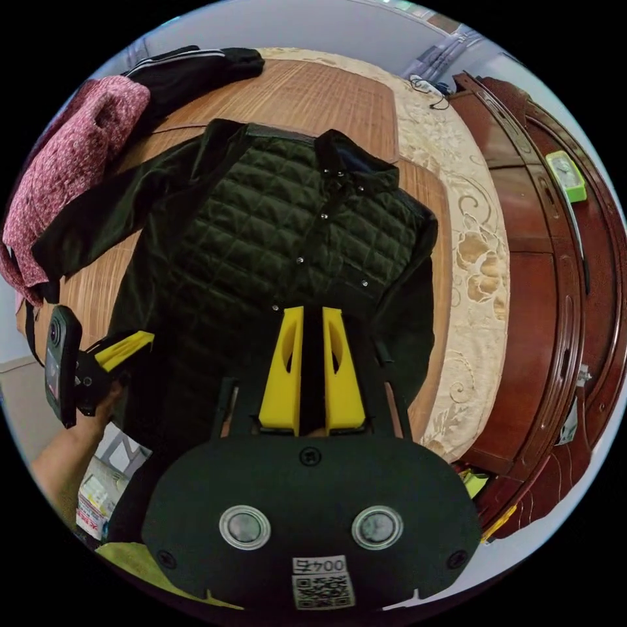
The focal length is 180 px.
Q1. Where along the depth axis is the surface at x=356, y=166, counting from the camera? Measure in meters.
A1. about 0.271 m

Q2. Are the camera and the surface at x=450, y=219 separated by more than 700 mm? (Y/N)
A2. N

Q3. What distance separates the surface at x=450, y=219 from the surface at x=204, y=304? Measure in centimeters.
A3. about 57.5 cm

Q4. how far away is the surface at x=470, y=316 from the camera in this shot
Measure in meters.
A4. about 0.341 m

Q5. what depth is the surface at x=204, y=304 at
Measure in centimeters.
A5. about 24.7 cm

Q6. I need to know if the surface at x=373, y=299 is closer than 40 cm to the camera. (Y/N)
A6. Y

